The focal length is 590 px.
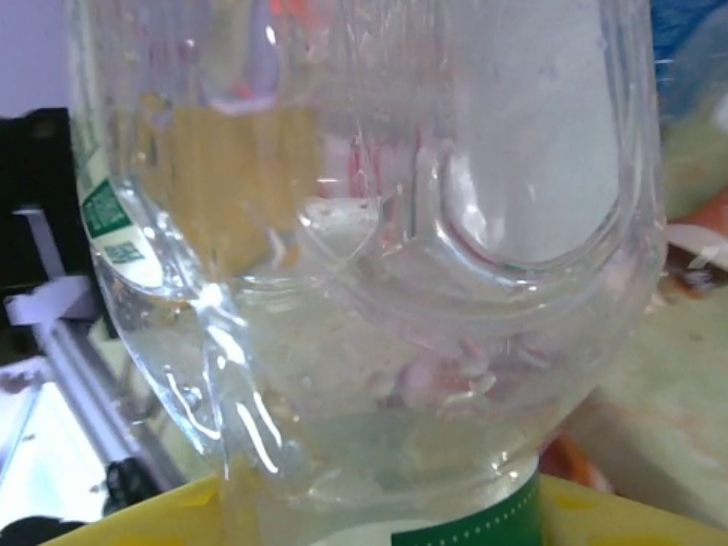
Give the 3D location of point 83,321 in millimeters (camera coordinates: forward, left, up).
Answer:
(652, 310, -54)

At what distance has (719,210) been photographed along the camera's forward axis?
0.229 metres

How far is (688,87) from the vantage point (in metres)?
0.238

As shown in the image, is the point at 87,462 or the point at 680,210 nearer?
the point at 680,210

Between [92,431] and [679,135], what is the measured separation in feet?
1.892

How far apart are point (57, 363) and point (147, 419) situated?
196mm

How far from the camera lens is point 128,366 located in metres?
0.567

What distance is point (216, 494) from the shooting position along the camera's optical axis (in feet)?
0.269

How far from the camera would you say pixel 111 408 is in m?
0.574

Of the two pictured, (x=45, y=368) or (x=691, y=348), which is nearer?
(x=691, y=348)

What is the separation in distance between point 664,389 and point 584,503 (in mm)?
225

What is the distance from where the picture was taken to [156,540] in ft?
0.236

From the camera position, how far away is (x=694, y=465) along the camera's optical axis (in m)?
0.258

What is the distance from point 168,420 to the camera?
51.2 cm

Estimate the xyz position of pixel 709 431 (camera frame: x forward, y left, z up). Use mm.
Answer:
(256, -155, -71)

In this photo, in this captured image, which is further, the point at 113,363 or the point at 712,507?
the point at 113,363

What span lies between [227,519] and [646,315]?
256mm

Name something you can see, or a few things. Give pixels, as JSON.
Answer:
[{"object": "clear bottle", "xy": [360, 182]}]
